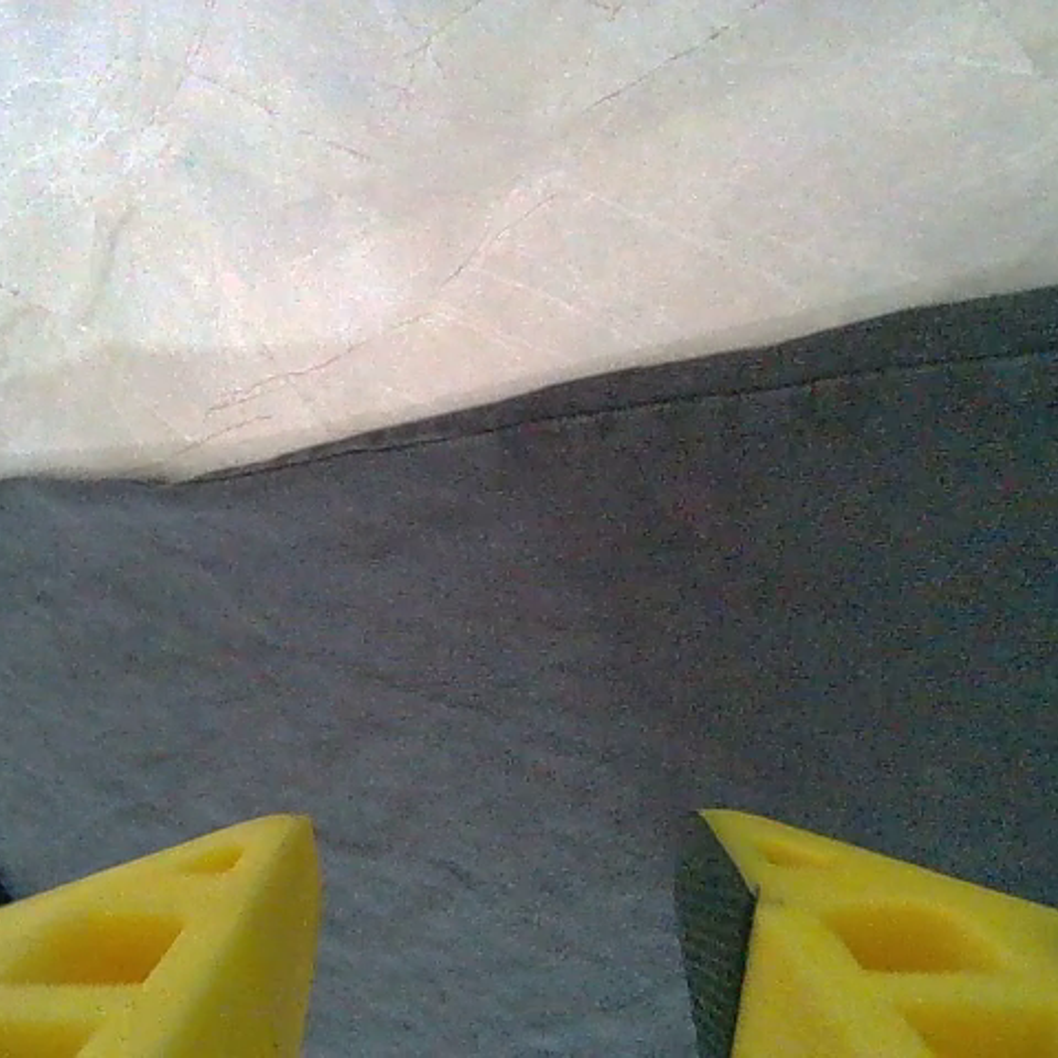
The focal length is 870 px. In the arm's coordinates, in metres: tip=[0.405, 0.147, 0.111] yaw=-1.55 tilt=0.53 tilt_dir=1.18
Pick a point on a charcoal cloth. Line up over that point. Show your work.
Charcoal cloth: at (671, 618)
Where the gripper would land: (720, 593)
Error right in the image ≈ -0.010 m
Error up in the image ≈ -0.007 m
Image right, in the arm's axes = (cos(yaw), sin(yaw)) = (cos(-1.55), sin(-1.55)) = (0.021, -1.000)
Image up, in the arm's axes = (-sin(yaw), cos(yaw)) = (1.000, 0.021)
Move = error right × image right + error up × image up = -0.010 × (0.021, -1.000) + (-0.007) × (1.000, 0.021) = (-0.007, 0.010) m
Target = tip + move = (0.405, 0.147) + (-0.007, 0.010) = (0.398, 0.157) m
Length of the move = √((-0.007)² + 0.010²) = 0.012 m
Already lined up (within 0.02 m)? 0.012 < 0.02, so yes
